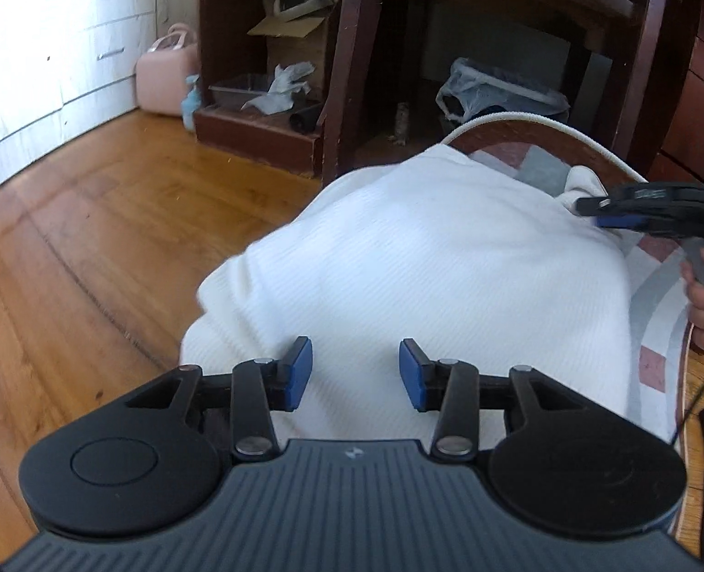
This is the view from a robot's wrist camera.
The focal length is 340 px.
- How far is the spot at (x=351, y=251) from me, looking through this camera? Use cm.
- Roughly 16.9cm
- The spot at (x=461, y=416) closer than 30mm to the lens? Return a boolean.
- False
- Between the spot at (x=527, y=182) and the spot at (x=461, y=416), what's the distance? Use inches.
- Roughly 13.5in
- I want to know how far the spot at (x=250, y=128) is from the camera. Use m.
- Roughly 0.601m
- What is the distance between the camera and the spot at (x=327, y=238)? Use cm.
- Roughly 17.0cm
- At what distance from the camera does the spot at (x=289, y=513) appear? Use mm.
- Roughly 47mm
